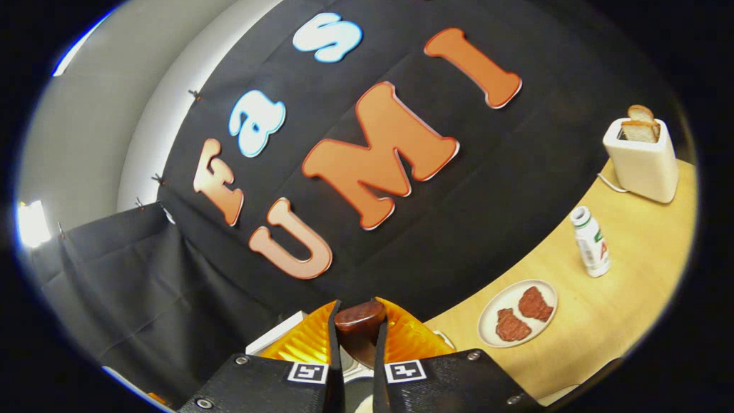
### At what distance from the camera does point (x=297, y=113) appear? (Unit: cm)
61.9 cm

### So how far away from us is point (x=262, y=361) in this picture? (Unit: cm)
6.2 cm

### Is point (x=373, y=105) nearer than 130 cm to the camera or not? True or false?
True

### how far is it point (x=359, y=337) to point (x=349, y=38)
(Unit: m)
0.781 m

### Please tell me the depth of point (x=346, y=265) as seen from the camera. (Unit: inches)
30.1 in

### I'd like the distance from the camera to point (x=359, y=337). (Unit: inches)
4.0 in

